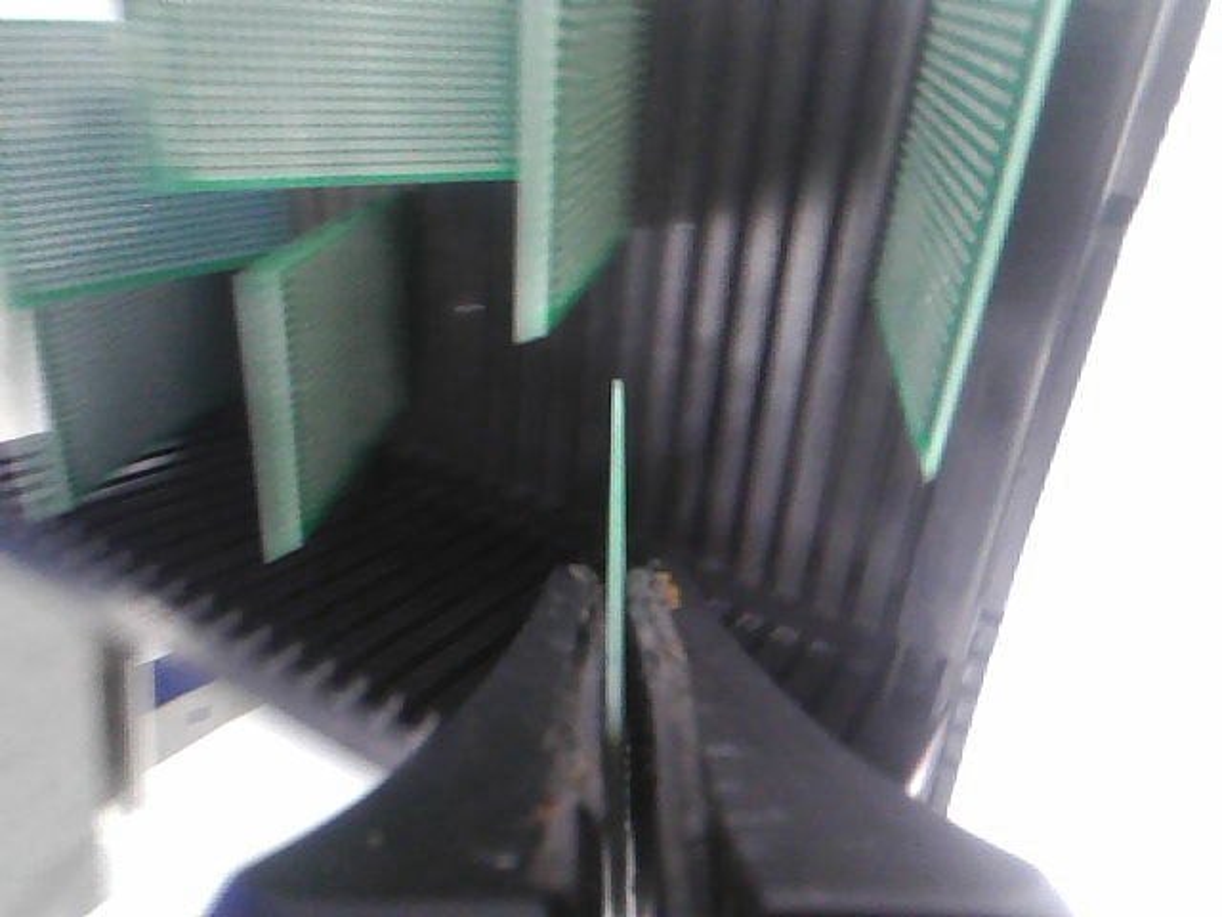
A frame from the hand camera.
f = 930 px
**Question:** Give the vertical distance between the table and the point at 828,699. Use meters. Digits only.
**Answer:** 0.034

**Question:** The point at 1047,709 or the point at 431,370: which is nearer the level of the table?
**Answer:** point at 1047,709

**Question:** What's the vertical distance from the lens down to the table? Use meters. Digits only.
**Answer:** 0.216

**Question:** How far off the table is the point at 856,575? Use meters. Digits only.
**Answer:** 0.020

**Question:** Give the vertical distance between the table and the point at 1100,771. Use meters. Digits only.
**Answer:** 0.000

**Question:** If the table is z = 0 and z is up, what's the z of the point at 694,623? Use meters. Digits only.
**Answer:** 0.128

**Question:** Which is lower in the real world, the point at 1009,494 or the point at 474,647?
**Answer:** point at 1009,494

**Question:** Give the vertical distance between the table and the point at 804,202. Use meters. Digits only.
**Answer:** 0.028

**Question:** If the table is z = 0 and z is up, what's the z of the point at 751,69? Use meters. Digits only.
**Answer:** 0.031

